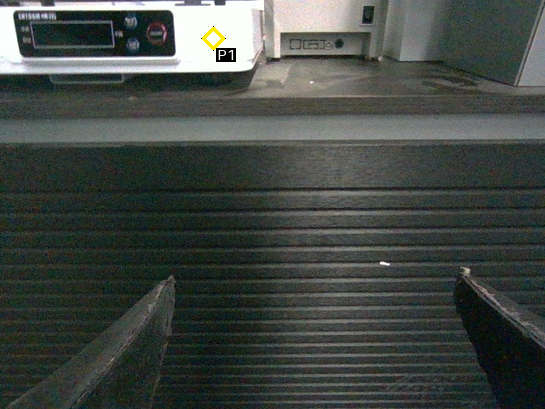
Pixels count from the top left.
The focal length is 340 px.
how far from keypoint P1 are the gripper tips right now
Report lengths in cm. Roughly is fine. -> 27
